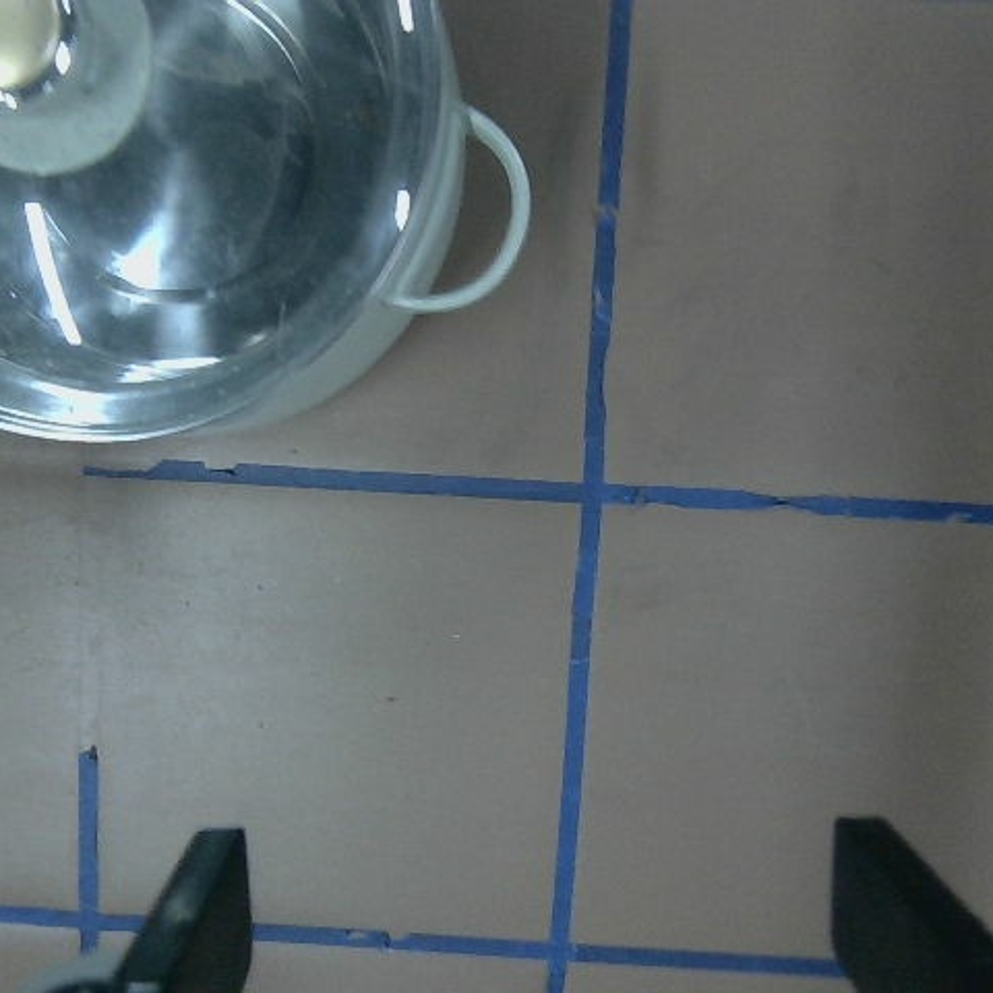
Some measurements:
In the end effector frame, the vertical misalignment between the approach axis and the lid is 13 cm up.
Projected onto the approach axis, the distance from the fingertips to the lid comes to 26 cm.
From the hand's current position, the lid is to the left.
